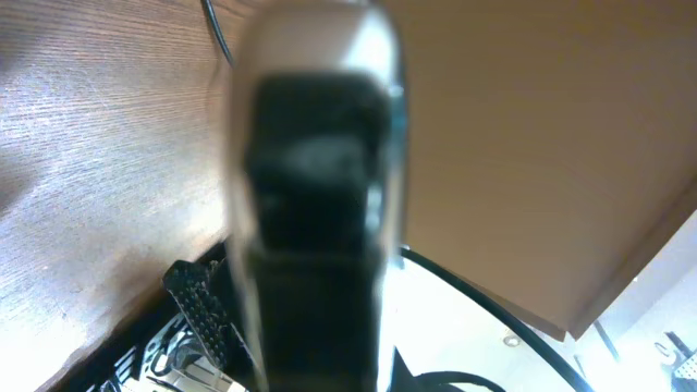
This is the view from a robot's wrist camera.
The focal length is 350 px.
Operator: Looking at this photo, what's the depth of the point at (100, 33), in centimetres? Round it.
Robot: 19 centimetres
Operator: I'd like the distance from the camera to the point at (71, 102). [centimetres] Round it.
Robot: 19 centimetres
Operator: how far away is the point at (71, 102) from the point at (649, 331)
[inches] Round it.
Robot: 123 inches
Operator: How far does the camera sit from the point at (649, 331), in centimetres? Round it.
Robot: 230 centimetres
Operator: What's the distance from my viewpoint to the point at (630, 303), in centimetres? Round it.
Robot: 231 centimetres
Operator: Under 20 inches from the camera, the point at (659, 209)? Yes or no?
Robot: no
